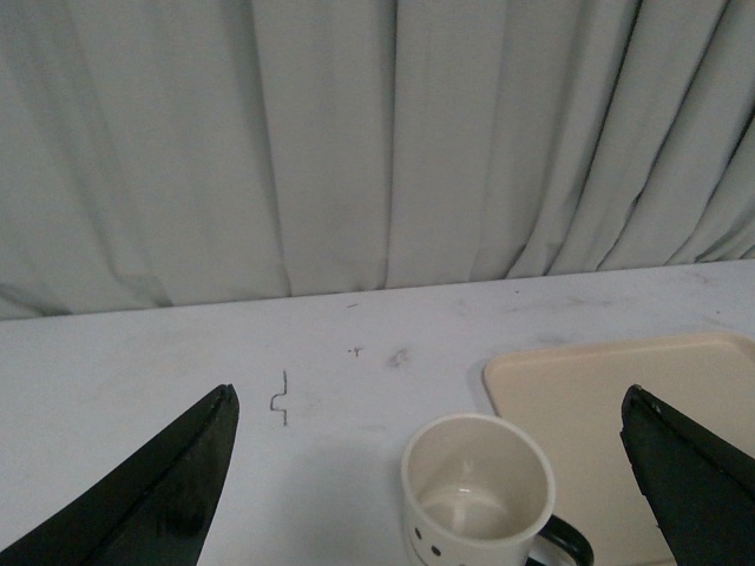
Q: Find the offset of the mug from the fingertip point, expressed in the gripper frame. (Unit: mm)
A: right: 72; down: 252; forward: 169
Q: What is the lateral distance, with direction, from the gripper tips to the handle, in mm?
A: right: 97
Q: After a 60 mm push forward along its pointing axis, is the end effector still shy of the handle? True or false?
A: true
